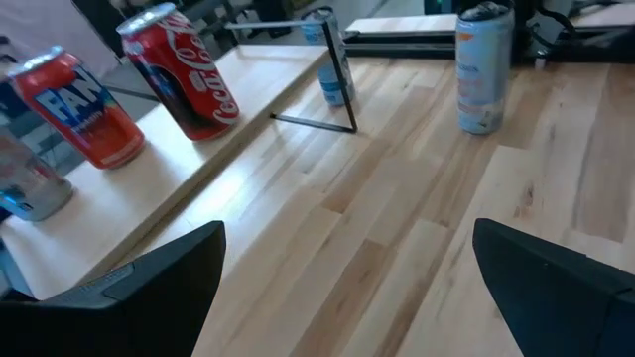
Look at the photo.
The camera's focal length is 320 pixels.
Q1. What is the current distance between the fingertips and the red can near (63, 92)? In inches, please.
A1. 13.1 inches

